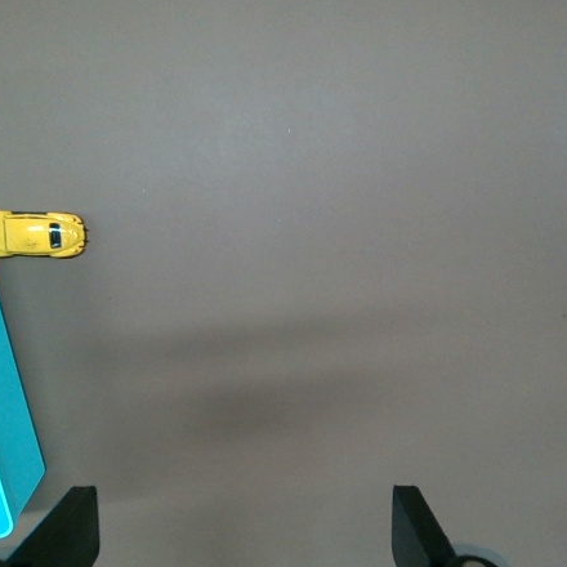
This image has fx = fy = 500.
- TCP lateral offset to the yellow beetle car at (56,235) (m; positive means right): -0.22
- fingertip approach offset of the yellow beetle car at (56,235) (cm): 36
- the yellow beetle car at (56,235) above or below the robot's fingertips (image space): above
